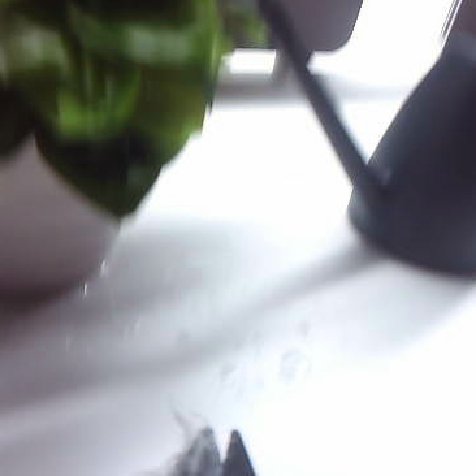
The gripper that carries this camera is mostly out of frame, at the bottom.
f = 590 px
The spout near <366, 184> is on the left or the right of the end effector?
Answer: right
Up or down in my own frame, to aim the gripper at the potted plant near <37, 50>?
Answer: up
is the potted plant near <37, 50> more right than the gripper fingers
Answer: no
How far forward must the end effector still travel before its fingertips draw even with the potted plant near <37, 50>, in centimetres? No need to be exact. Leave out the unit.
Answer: 13
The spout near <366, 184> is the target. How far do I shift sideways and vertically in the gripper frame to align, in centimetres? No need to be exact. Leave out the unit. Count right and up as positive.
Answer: 8, -12
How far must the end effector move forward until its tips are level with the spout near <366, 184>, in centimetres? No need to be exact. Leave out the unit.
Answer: 35
